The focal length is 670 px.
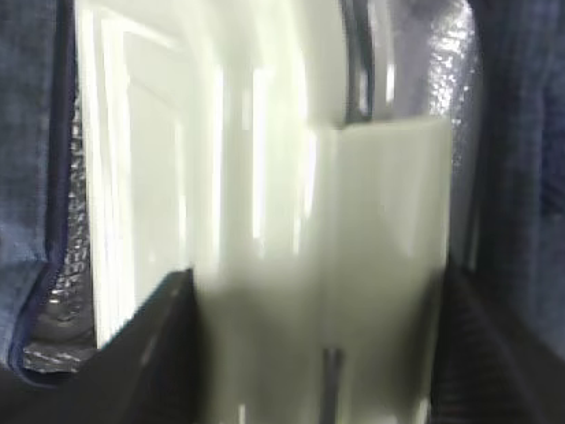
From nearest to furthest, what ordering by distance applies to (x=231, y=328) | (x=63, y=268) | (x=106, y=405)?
(x=106, y=405), (x=231, y=328), (x=63, y=268)

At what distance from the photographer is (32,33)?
0.179 m

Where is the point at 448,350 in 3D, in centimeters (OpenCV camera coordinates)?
(2.5, 2.1, 10.3)

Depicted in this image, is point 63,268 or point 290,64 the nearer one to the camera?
point 290,64

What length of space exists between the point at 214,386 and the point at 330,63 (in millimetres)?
55

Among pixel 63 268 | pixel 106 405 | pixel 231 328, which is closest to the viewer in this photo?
pixel 106 405

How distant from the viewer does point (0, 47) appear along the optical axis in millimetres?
181

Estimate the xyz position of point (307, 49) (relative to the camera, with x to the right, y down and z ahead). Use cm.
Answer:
(0.3, -2.0, 8.3)

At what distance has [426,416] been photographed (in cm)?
11.2

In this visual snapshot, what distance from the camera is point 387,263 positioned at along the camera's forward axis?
3.65 inches

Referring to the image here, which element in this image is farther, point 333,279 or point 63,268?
point 63,268

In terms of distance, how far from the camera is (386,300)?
9.5 cm

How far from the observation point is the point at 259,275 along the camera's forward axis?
3.73 inches

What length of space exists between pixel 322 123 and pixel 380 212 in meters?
0.015

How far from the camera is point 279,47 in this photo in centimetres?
8.5

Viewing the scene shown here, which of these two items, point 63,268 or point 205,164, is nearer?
point 205,164

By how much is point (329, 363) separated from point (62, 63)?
0.126 metres

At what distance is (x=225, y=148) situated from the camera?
0.309 feet

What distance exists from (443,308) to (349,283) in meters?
0.022

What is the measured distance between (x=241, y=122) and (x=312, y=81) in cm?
1.3

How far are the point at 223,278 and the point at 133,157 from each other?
0.039 metres

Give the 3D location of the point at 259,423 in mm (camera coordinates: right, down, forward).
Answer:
(-3, 32, 104)

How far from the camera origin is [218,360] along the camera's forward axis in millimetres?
106
